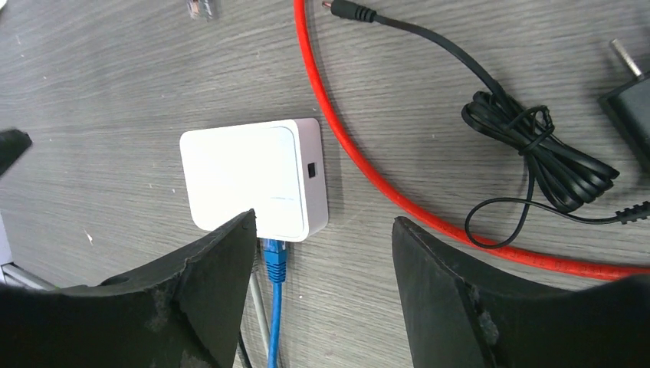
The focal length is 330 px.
To grasp the white plastic switch box at [254, 166], the gripper must open about sixty-eight millimetres.
Of the two, the black plug at [624, 103] and the white plastic switch box at [254, 166], the one nearest the camera is the black plug.
distance from the white plastic switch box at [254, 166] to the black plug at [624, 103] is roughly one hundred sixty-nine millimetres
